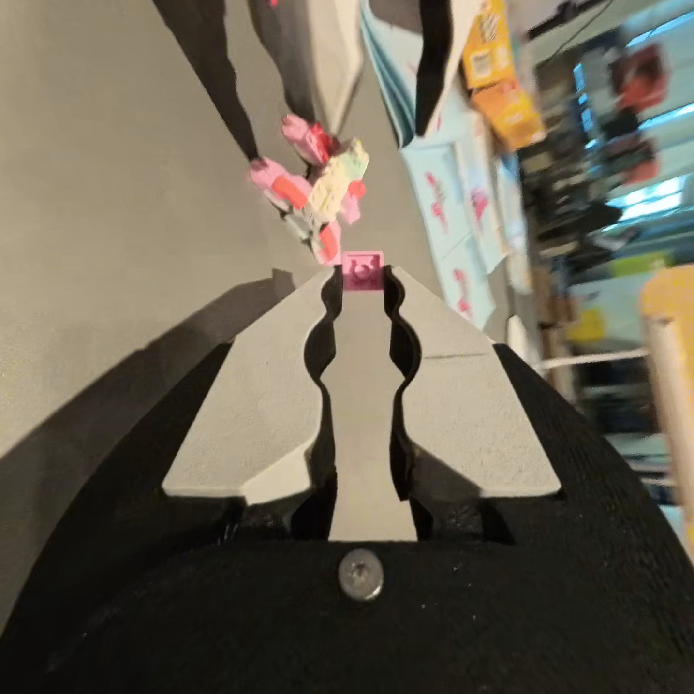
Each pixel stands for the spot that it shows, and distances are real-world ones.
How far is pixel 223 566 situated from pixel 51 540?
2.9cm

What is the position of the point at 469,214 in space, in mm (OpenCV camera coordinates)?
(140, -153, 419)

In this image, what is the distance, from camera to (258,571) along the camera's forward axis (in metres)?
0.06

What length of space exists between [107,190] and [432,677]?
0.15m

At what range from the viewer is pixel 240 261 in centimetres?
16.6

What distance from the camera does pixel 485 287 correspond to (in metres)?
0.44

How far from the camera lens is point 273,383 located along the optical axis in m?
0.09

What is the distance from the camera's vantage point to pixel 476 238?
42.9 centimetres

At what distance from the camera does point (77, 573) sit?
0.06m

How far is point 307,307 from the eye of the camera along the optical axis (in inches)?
4.27

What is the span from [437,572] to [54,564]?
53 millimetres

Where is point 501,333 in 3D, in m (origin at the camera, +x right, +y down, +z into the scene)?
(0.193, -0.021, 0.474)

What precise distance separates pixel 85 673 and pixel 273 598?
0.067 ft

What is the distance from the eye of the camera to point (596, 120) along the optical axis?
10.827 feet

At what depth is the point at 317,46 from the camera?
120mm

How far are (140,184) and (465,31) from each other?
0.452 ft

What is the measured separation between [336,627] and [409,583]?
0.033 ft

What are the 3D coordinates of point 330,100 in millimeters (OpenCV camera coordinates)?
(-6, -90, 132)
